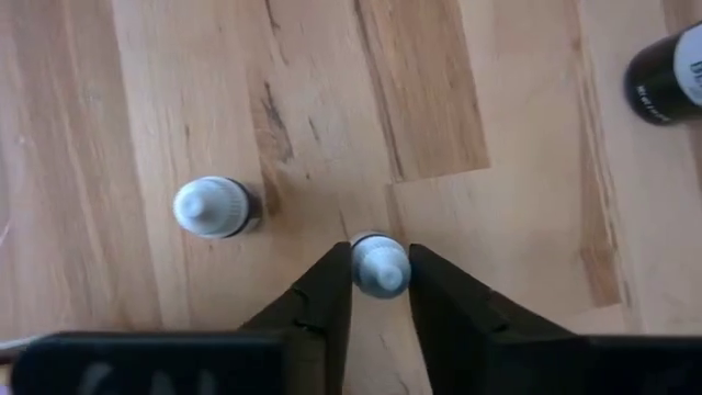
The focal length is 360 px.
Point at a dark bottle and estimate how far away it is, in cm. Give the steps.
Pixel: (664, 72)
Edges: (663, 40), (663, 124)
Size in pixels = 124 - 40 = 84 px
Actual size ~ 3.2 cm
Distance from the camera = focal length * actual size / size in pixels = 360 * 3.2 / 84 = 13.7 cm
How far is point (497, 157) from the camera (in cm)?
14.0
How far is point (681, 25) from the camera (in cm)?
14.9
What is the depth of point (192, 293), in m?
0.129
